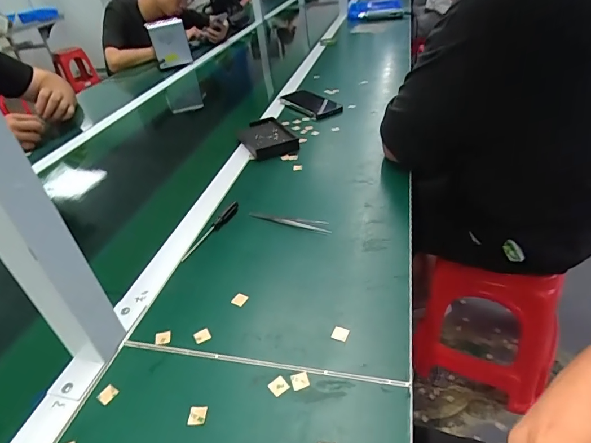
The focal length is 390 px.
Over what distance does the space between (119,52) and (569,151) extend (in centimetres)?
150.2

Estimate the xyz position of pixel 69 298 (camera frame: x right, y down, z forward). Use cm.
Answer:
(-20.6, 7.0, 35.7)

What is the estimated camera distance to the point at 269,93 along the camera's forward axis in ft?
6.421

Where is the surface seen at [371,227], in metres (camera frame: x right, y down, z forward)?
(0.105, 0.008, 0.537)

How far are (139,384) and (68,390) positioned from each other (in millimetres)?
67

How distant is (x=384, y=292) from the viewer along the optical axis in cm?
44.8

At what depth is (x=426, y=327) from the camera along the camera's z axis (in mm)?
1023

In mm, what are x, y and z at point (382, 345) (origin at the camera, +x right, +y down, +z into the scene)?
(86, 123, 388)

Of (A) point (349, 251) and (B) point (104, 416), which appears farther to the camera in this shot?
(A) point (349, 251)

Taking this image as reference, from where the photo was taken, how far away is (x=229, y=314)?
0.439 metres

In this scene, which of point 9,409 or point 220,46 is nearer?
point 9,409

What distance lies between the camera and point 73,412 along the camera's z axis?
14.29 inches

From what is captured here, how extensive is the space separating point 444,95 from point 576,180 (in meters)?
0.312

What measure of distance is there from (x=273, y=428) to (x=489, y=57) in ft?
1.726

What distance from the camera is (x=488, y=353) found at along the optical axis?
117.7 cm

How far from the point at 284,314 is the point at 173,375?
12.6cm

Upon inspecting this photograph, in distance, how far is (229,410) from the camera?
13.79 inches

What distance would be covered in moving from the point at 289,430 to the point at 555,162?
645 millimetres

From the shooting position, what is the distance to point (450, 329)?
49.02 inches

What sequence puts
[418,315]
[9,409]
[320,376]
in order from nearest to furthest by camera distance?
1. [320,376]
2. [9,409]
3. [418,315]

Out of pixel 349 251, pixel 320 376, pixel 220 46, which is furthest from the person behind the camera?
pixel 220 46

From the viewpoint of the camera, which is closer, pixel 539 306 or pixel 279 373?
pixel 279 373

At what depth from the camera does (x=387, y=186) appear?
2.027ft
